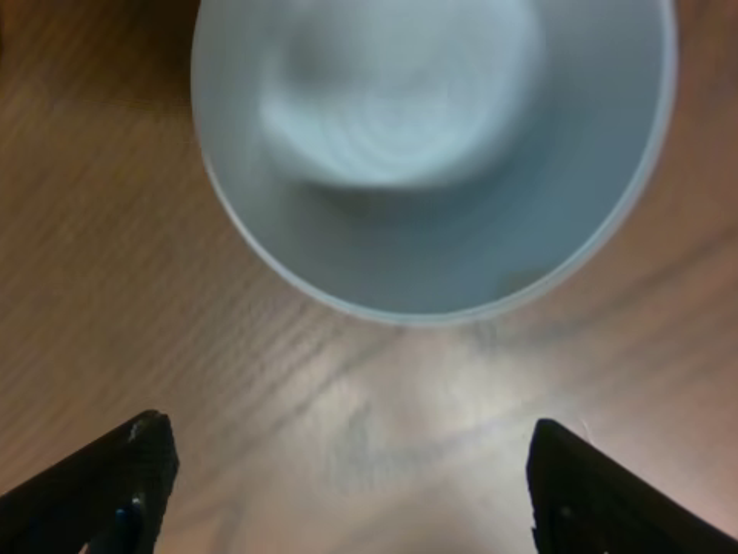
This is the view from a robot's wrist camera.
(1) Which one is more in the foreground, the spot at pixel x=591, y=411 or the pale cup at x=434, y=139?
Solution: the pale cup at x=434, y=139
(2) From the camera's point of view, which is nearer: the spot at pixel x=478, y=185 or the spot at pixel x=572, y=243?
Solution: the spot at pixel x=572, y=243
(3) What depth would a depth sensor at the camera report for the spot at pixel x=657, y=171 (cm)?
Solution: 18.5 centimetres
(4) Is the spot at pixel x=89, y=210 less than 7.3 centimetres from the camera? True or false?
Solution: false
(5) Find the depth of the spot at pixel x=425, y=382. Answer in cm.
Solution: 20.4 centimetres
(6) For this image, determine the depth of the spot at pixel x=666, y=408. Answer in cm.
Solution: 21.9 centimetres
